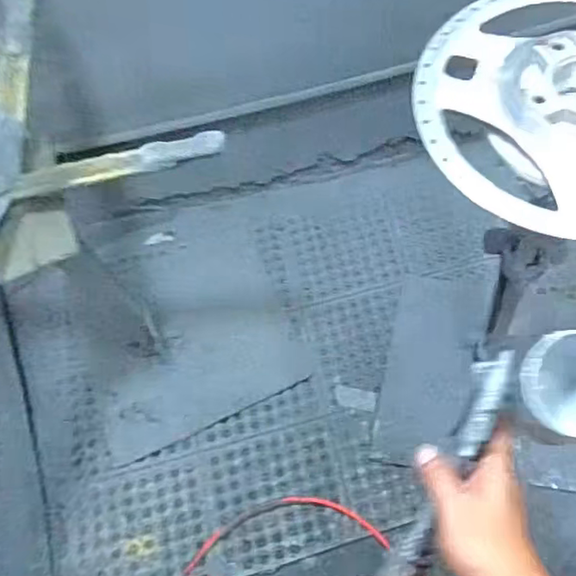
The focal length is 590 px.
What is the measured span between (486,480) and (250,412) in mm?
1114

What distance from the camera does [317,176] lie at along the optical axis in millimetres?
1776

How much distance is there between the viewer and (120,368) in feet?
5.29

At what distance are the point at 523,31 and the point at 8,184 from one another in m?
0.81

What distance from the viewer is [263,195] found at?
1.79 meters

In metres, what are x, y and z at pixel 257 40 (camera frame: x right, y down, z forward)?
(-0.057, -0.625, 1.589)

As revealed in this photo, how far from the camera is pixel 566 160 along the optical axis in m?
0.57

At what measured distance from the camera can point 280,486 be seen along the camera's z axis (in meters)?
1.41

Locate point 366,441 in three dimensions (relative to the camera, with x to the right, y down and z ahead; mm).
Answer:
(196, 371, 1409)

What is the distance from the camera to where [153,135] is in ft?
5.30

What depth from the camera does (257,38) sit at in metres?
1.59

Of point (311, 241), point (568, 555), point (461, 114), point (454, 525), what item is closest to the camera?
point (454, 525)

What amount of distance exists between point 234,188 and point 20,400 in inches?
29.52

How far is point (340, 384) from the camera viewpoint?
1.50 m

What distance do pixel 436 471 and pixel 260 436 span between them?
1064 millimetres

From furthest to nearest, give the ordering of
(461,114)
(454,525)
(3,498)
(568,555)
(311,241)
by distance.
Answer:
(311,241) > (3,498) > (568,555) > (461,114) > (454,525)

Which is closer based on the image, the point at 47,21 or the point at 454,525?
the point at 454,525

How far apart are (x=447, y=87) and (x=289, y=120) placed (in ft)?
3.62

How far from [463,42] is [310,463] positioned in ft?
3.42

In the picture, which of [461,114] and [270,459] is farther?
[270,459]

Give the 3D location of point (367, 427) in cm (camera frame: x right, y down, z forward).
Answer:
(20.1, 34.2, 142.7)

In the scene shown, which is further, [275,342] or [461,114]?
[275,342]

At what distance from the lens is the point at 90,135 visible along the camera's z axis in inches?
60.40
